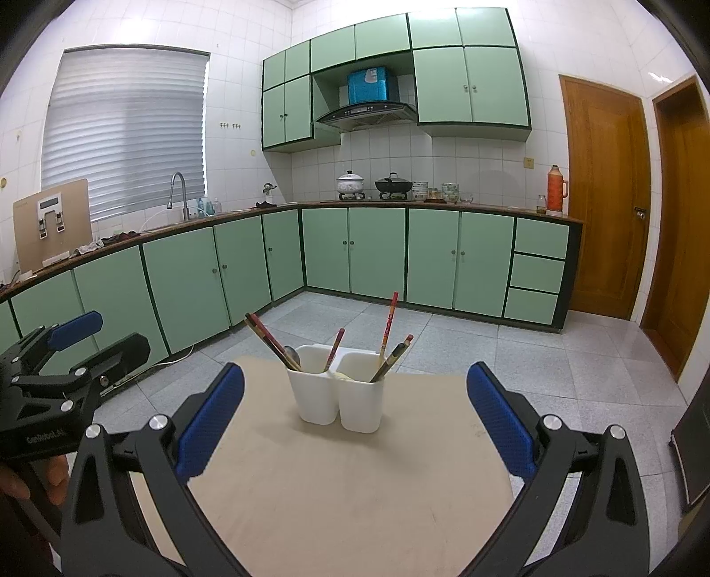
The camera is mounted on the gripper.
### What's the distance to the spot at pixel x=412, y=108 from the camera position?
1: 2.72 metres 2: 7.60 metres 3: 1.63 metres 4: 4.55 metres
3

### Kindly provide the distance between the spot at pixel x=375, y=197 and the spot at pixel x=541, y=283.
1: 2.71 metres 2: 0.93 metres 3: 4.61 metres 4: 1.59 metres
4

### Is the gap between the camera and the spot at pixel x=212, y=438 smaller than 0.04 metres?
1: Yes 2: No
2

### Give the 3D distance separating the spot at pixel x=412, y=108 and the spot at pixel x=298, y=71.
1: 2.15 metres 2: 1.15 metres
2

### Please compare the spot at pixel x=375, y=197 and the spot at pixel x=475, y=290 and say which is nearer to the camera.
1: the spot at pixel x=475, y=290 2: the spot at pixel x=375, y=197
1

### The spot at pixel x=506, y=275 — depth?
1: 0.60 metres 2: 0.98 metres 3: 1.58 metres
3

